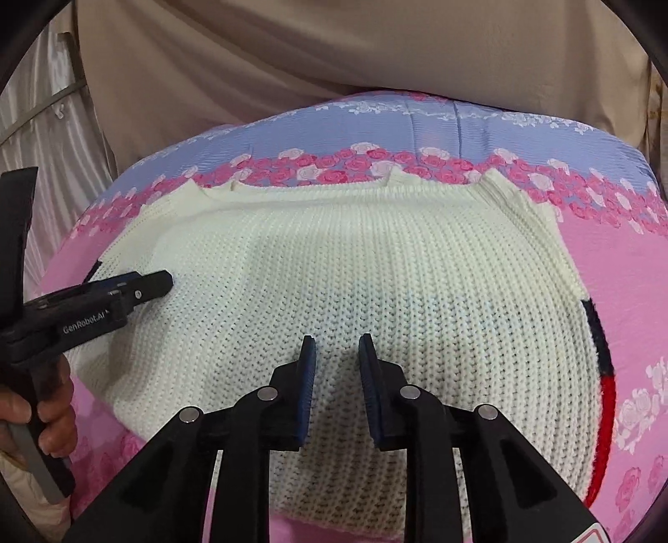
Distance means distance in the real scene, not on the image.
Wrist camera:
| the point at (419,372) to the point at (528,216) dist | 146 mm. |
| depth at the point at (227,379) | 122 mm. |
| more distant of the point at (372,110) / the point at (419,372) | The point at (372,110). |
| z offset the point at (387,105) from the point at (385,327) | 254 mm. |
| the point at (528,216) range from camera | 150 mm. |
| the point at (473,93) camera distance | 346 mm. |
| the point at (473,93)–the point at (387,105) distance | 181 mm. |
